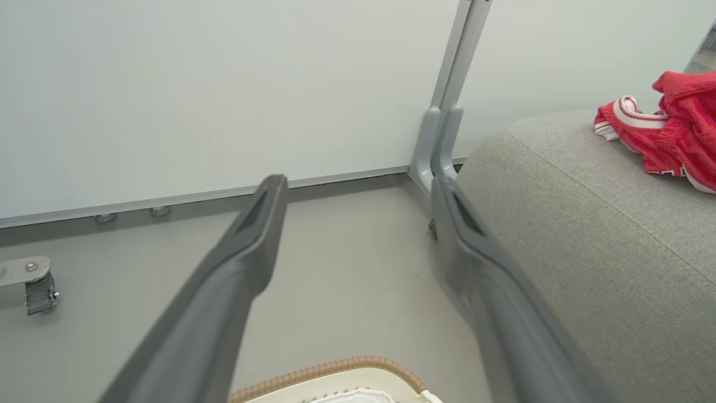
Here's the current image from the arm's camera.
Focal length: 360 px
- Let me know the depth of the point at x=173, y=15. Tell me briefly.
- Around 478 millimeters.
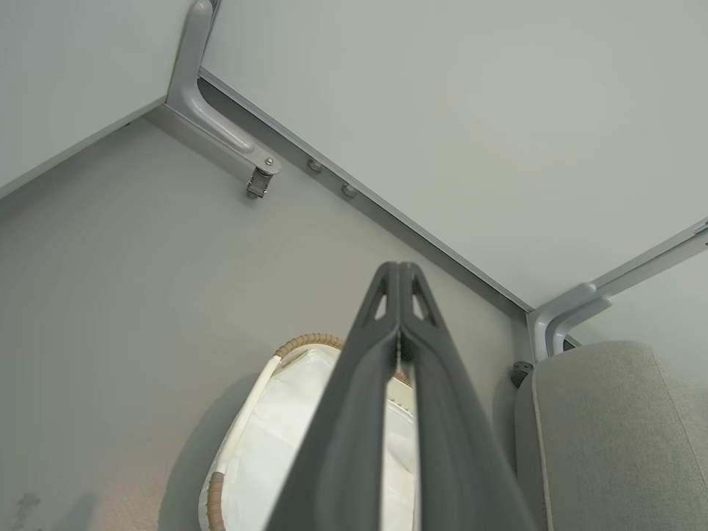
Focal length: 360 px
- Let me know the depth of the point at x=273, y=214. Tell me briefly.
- Around 701 millimeters.
